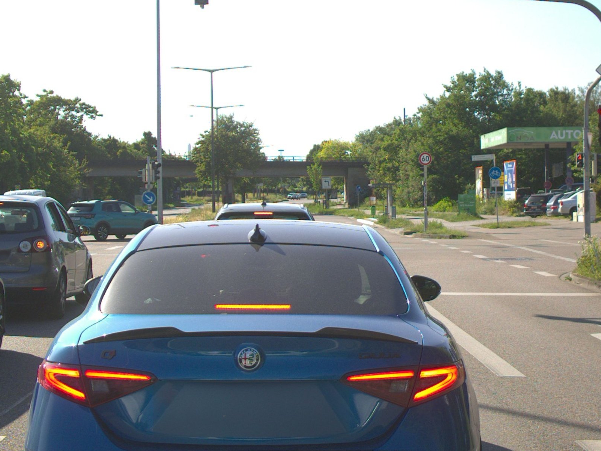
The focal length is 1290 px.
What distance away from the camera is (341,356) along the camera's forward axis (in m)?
4.58

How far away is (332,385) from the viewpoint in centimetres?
458

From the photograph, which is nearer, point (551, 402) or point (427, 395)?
point (427, 395)

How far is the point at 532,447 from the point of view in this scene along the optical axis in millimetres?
8140

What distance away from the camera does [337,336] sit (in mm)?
4730

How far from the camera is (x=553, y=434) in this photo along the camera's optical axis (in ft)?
27.9

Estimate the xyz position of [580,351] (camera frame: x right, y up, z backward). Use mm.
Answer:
(2922, -1304, -13419)

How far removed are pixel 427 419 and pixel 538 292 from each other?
1728 centimetres

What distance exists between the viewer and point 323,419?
4676 millimetres

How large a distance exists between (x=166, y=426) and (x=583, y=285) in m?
19.5

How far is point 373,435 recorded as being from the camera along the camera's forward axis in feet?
15.1

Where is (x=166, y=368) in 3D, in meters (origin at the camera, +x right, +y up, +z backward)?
(-0.48, -0.50, -4.58)

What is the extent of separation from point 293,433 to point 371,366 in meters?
0.37

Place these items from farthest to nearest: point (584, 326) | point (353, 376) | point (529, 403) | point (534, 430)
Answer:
point (584, 326), point (529, 403), point (534, 430), point (353, 376)

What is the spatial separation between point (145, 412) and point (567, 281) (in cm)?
2074

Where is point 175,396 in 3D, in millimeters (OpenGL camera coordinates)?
(-445, -609, -4610)

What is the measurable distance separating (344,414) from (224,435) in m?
0.43

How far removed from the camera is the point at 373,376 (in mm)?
4602

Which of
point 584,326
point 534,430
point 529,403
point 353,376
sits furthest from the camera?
point 584,326

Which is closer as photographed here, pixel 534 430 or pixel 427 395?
pixel 427 395

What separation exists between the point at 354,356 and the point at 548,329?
11.4m

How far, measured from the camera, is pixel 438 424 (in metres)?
4.65
